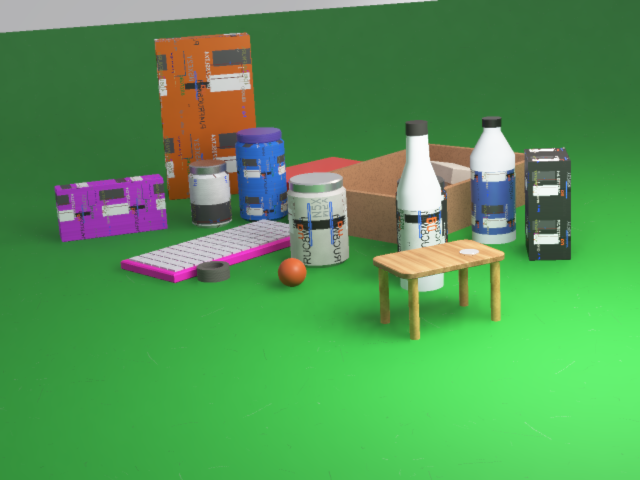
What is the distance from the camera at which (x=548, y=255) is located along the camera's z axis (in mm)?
1801

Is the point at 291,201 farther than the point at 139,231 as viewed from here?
No

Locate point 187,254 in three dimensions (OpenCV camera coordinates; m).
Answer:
(-0.203, 0.022, 1.882)

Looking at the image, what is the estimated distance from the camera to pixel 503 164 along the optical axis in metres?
1.87

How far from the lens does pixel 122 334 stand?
1589 millimetres

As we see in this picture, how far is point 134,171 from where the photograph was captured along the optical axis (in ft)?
8.56

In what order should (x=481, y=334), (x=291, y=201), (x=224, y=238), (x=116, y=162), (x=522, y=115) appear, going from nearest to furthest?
(x=481, y=334) → (x=291, y=201) → (x=224, y=238) → (x=116, y=162) → (x=522, y=115)

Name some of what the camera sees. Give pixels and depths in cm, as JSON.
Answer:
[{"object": "jar", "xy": [210, 193], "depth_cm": 207.8}]

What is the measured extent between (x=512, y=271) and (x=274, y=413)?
572mm

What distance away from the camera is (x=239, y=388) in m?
1.39

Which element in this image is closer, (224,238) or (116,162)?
(224,238)

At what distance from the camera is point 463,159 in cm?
227.3

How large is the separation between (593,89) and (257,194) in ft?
5.06

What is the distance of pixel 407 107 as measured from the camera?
10.579 feet

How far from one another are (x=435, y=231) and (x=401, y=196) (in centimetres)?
6.7

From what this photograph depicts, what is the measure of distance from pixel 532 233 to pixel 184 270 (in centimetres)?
51.3

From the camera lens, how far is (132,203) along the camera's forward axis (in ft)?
6.84

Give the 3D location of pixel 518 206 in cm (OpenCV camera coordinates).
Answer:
(34.3, -5.8, 212.4)
